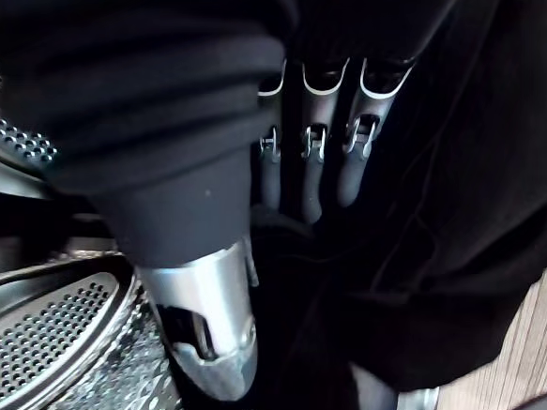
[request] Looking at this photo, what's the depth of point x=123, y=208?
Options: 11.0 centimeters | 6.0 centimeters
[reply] 6.0 centimeters
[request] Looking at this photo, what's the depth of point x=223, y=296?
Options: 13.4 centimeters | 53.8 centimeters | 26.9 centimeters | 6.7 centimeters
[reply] 6.7 centimeters
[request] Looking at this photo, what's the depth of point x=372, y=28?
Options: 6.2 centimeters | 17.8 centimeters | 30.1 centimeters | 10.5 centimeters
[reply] 6.2 centimeters
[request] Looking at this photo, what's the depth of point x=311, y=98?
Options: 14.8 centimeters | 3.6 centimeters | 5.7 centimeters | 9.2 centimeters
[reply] 9.2 centimeters
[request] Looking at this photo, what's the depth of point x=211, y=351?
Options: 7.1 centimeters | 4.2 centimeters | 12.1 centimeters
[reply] 7.1 centimeters
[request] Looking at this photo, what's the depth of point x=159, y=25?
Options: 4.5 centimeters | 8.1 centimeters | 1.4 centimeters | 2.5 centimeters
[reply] 4.5 centimeters
